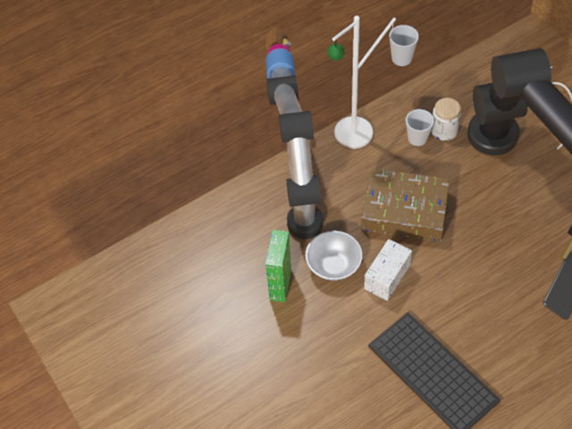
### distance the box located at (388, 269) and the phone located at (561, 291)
The box located at (388, 269) and the phone located at (561, 291) sit about 0.41 m from each other.

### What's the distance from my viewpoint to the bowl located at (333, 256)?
The bowl located at (333, 256) appears at a camera distance of 2.53 m.

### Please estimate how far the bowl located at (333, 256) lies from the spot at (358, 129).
The bowl located at (333, 256) and the spot at (358, 129) are 0.40 m apart.

